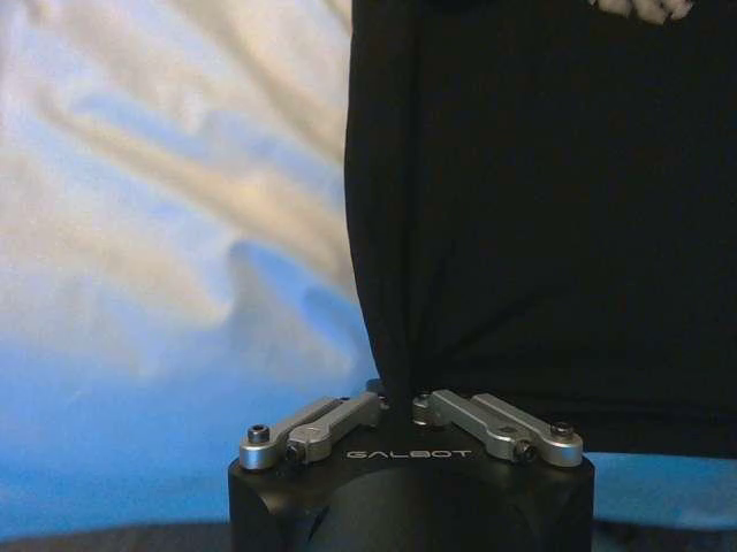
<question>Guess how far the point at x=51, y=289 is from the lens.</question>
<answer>Looks like 22.9 centimeters.</answer>
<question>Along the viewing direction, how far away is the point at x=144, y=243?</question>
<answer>23.8 centimeters.</answer>
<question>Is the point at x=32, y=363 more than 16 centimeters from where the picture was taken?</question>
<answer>yep</answer>
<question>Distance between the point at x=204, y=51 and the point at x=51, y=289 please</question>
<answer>Somewhere around 15.7 centimeters.</answer>
